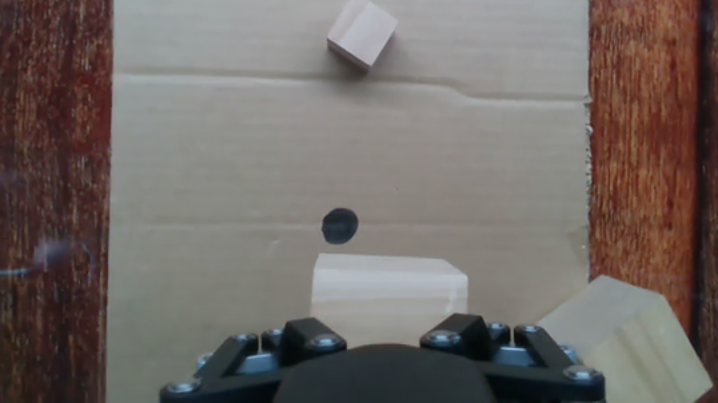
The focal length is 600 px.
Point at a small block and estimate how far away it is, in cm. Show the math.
Location: (365, 27)
Endpoints: (345, 56), (377, 7)
Span in the image = √((377 - 345)² + (56 - 7)²) = 59 px
True span ≈ 3.3 cm
Depth = focal length · true span / span in the image = 600 · 3.3 / 59 = 33.6 cm
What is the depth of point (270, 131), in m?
0.360
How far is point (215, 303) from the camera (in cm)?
35.7
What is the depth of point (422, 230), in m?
0.367
